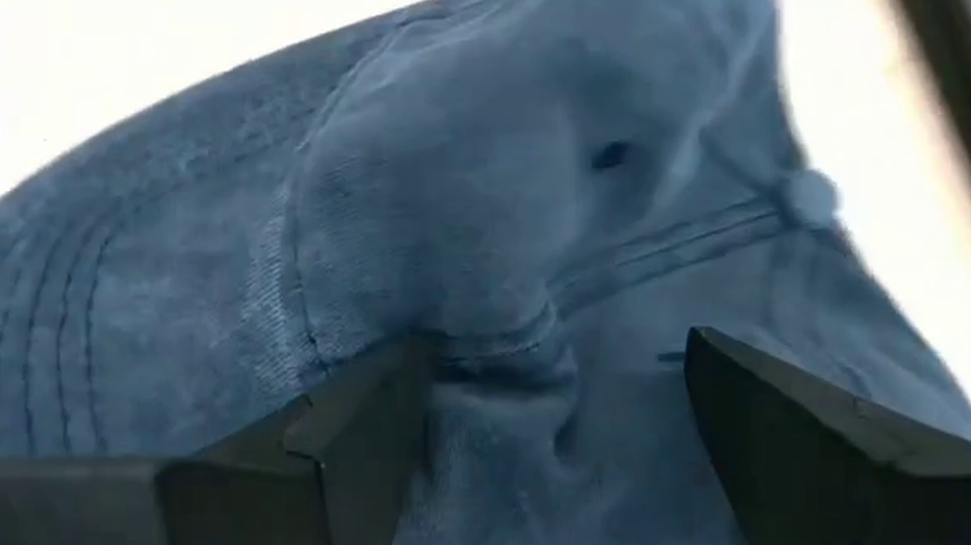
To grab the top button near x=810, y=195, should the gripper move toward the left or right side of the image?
right
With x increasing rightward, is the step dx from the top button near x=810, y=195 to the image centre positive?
no
